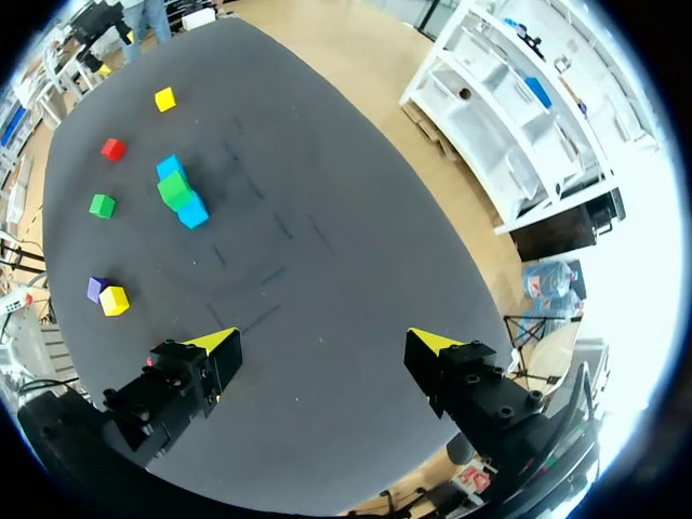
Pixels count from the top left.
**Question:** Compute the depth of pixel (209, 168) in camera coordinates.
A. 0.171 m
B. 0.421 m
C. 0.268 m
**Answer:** C.

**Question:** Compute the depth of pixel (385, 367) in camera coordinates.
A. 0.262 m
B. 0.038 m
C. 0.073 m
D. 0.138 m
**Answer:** A.

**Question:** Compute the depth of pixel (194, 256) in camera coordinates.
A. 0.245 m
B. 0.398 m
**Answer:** A.

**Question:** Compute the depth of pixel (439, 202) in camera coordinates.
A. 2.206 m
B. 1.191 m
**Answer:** B.

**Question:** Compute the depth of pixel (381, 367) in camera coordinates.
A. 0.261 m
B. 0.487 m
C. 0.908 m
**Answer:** A.

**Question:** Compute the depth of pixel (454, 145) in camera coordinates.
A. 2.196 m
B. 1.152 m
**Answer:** B.

